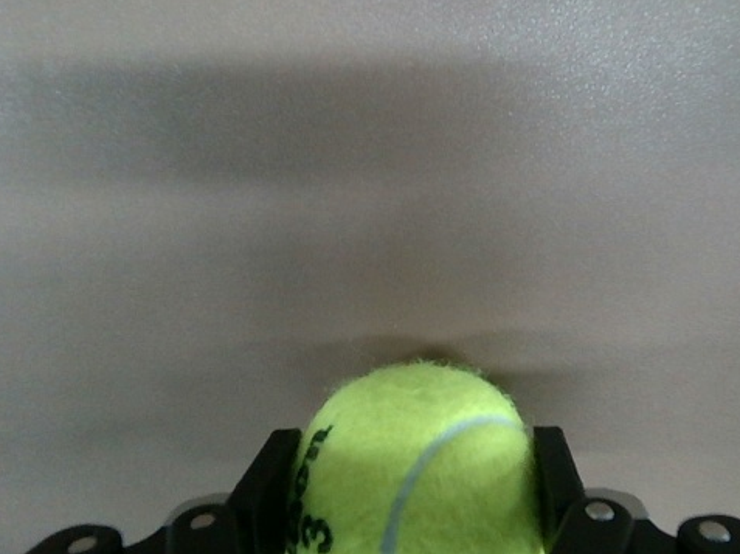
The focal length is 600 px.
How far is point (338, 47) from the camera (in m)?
0.151
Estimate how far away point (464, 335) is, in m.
0.171
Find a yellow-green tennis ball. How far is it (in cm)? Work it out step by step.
Position in the image: (416, 505)
Opposite edges: (293, 484), (534, 484)
Apparent size = 534 - 293 = 241 px
Physical size: about 5.3 cm
Distance from the camera = focal length * physical size / apparent size = 600 * 5.3 / 241 = 13.2 cm
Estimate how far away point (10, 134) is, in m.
0.155
